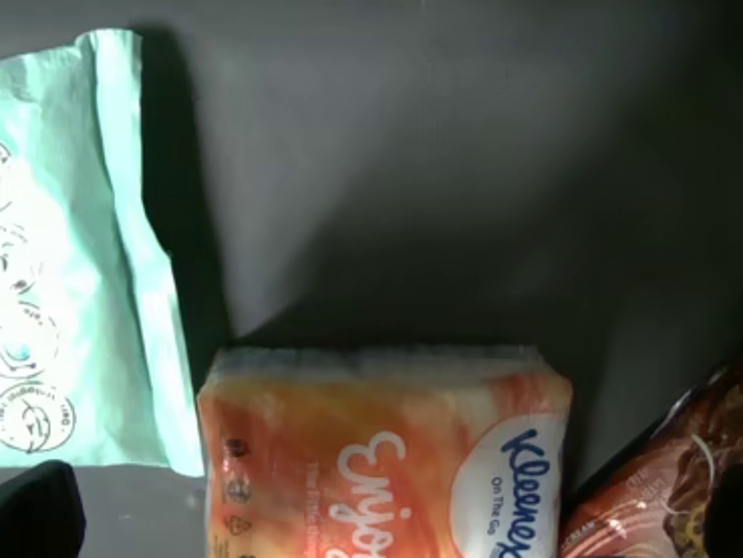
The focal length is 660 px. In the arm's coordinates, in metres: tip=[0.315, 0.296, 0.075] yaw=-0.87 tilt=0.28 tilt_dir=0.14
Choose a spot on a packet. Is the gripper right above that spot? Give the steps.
Packet: at (381, 450)
Going straight down, the gripper lands at: (361, 419)
Gap right in the image ≈ 0.004 m
Gap up in the image ≈ -0.006 m
Image right, in the arm's axes = (cos(yaw), sin(yaw)) = (cos(-0.87), sin(-0.87)) = (0.645, -0.764)
Image up, in the arm's axes = (-sin(yaw), cos(yaw)) = (0.764, 0.645)
Move = gap right * image right + gap up * image up = 0.004 * (0.645, -0.764) + (-0.006) * (0.764, 0.645) = (-0.002, -0.007) m
Target = tip + move = (0.315, 0.296) + (-0.002, -0.007) = (0.313, 0.289) m
Distance to move = sqrt((-0.002)^2 + (-0.007)^2) = 0.007 m
Lined up (within 0.02 m)? 0.007 < 0.02, so yes
